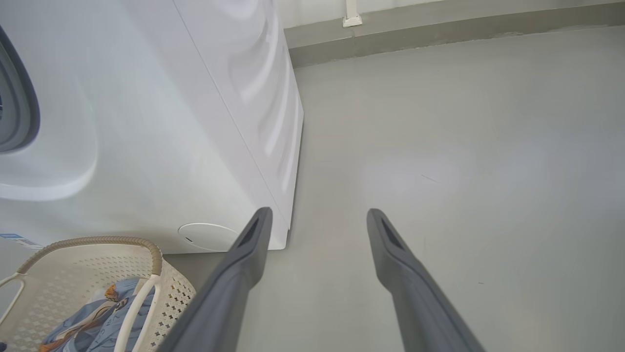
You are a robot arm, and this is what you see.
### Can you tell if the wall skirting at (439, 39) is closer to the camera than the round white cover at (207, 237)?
Nope

